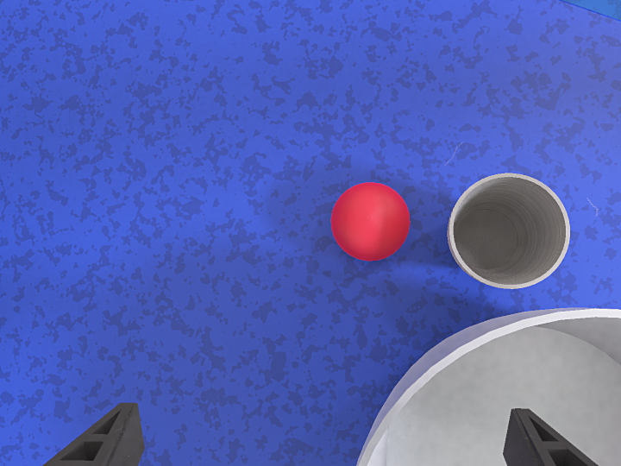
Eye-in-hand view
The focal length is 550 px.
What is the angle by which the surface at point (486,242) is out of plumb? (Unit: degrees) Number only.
90
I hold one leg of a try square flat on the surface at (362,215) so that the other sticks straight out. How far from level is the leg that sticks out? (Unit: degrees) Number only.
81
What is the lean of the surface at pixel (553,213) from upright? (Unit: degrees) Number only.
4
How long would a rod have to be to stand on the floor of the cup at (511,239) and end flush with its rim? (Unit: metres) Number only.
0.058
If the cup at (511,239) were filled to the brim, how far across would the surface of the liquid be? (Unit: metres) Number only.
0.049
